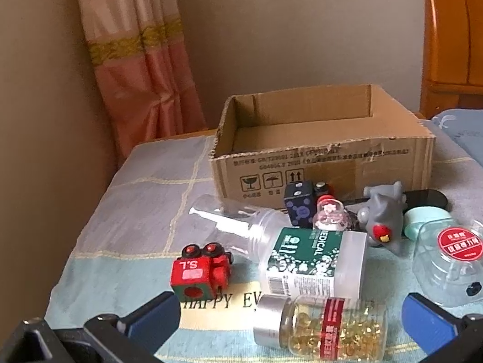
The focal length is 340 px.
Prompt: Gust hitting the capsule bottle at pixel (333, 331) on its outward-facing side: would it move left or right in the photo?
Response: left

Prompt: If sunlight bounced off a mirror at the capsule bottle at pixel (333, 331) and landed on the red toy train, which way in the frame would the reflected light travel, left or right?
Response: left

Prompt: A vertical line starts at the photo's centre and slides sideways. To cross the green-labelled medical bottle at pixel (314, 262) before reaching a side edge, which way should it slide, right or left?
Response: right

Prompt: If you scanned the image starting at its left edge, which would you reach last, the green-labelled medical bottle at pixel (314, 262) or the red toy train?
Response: the green-labelled medical bottle

